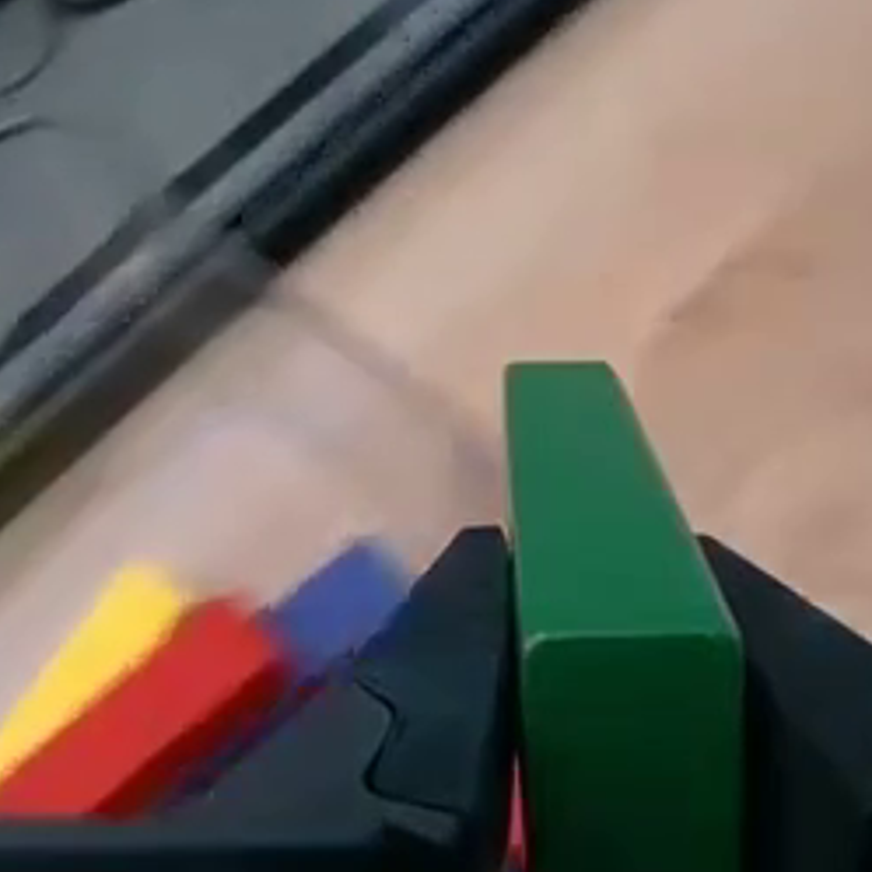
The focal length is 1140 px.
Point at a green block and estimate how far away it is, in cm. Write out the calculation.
Location: (632, 667)
Edge pixels: (520, 660), (740, 650)
Span in the image = √((740 - 520)² + (660 - 650)²) = 220 px
Physical span ≈ 1.5 cm
Depth = focal length · physical span / span in the image = 1140 · 1.5 / 220 = 7.8 cm
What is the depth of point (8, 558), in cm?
33.0
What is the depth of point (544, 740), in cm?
7.6
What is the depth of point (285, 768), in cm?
6.4
